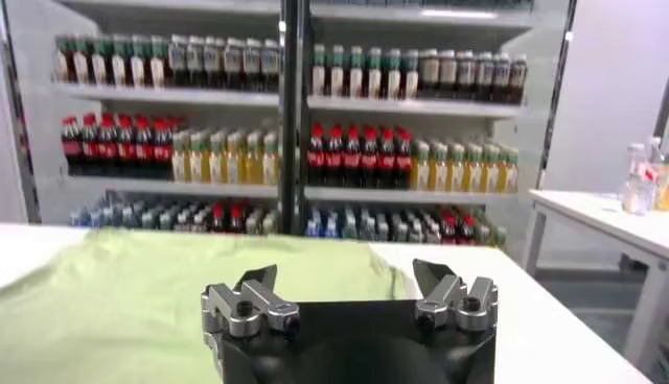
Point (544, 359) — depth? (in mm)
Roughly 339mm.

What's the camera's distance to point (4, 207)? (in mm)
Roughly 1507mm.

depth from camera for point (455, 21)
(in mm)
Roughly 1035mm.

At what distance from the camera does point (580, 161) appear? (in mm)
Roughly 2081mm.

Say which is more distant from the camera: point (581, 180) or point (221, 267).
Point (581, 180).

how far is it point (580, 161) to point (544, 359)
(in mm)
Roughly 2183mm.

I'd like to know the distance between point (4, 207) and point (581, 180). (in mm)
Roughly 3027mm.

